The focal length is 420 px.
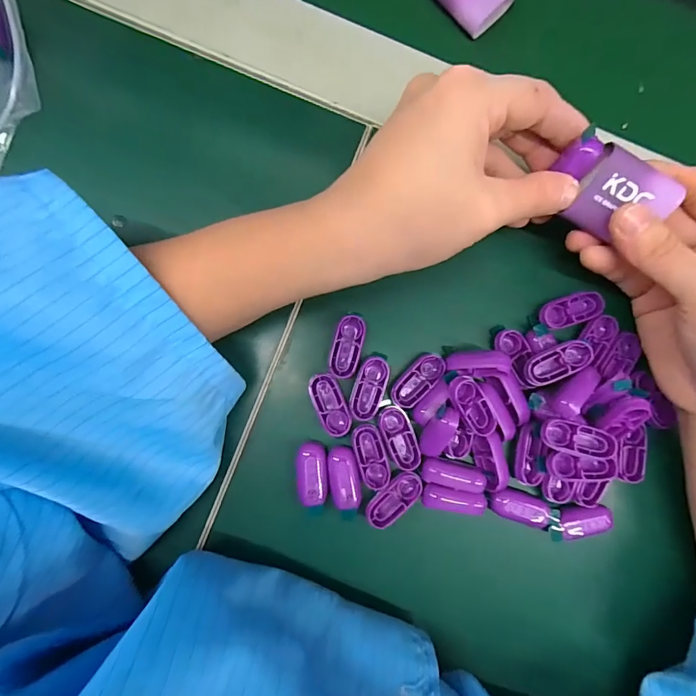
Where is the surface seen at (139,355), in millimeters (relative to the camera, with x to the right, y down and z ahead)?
(-80, 3, 162)

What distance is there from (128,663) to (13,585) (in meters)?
0.057

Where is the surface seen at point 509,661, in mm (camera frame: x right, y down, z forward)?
(93, 181, 245)

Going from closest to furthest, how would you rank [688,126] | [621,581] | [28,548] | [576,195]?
[28,548]
[576,195]
[621,581]
[688,126]

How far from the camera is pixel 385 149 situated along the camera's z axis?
0.556 feet

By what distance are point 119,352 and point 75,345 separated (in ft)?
0.047

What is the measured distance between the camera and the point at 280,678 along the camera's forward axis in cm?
14.7

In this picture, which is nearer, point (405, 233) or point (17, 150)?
point (405, 233)

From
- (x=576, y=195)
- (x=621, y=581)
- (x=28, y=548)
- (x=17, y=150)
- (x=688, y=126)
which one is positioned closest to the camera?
(x=28, y=548)

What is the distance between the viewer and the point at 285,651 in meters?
0.161

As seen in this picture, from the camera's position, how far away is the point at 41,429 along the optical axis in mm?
166

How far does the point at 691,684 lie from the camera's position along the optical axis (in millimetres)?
202

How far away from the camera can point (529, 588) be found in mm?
254

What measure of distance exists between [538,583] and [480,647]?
50 millimetres

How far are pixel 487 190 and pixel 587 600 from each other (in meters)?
0.235

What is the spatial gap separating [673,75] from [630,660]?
0.390 m

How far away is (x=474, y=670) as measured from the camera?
9.65 inches

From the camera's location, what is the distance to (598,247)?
0.202m

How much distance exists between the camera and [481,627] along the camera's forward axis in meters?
0.253

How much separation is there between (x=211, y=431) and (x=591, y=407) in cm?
19.3

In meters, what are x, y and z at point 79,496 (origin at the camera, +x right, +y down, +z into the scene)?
(-0.102, 0.056, 0.161)

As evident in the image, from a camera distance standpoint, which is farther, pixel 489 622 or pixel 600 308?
pixel 489 622

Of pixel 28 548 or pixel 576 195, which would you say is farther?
pixel 576 195
